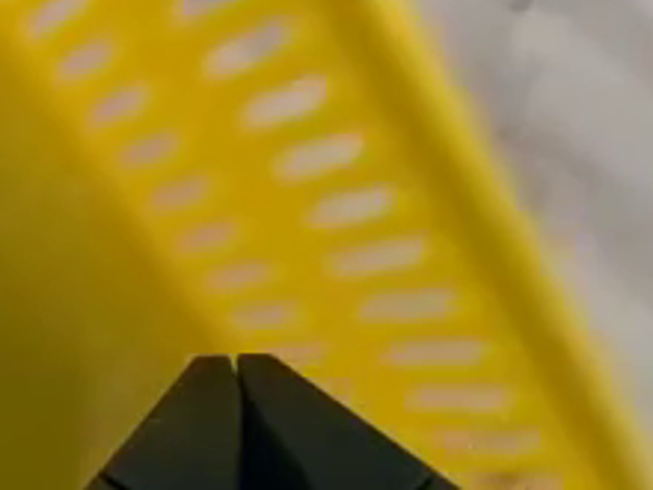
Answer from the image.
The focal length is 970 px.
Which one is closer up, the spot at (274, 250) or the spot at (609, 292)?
The spot at (274, 250).
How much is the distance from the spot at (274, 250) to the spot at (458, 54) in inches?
About 2.9 in.
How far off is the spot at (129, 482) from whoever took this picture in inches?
About 2.8 in.
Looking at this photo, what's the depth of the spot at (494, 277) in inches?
About 4.5 in.
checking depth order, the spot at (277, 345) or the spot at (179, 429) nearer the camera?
The spot at (179, 429).
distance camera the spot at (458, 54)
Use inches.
About 7.0 in.
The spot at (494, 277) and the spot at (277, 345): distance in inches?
About 1.2 in.
